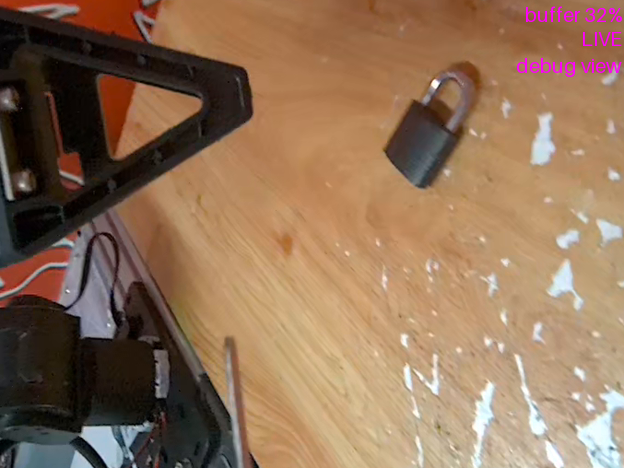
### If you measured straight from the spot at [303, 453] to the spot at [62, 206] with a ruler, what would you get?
22.7 cm

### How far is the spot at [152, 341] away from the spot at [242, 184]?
15.0 cm

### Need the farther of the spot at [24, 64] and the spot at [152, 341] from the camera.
The spot at [152, 341]

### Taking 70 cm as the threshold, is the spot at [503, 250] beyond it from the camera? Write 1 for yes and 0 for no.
0

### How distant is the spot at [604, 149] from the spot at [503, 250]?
5.4 cm

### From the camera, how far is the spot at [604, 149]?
23.9 cm

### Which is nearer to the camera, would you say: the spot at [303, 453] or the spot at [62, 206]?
The spot at [62, 206]

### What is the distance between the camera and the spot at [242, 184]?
44.5 cm

